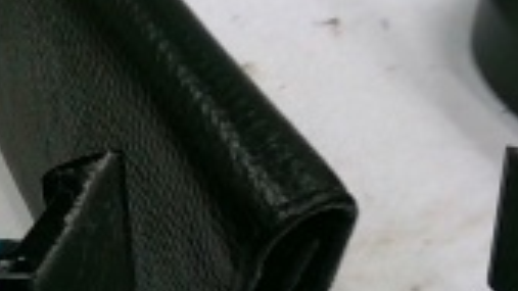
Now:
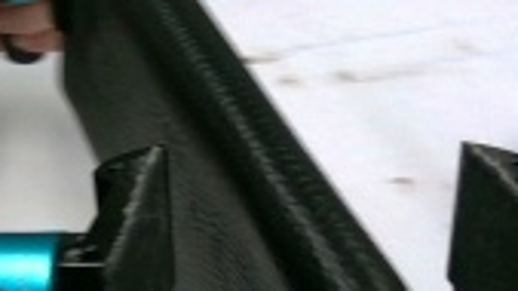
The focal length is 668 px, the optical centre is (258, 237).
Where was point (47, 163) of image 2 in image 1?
out of view
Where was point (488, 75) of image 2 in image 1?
out of view
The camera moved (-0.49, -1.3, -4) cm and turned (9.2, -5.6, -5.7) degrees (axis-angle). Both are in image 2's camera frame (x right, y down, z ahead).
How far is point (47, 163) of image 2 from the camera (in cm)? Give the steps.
Match in image 1: out of view, so can't triangulate
Depth ≈ 35.8 cm
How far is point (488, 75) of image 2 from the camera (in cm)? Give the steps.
Match in image 1: out of view, so can't triangulate
Depth ≈ 43.1 cm
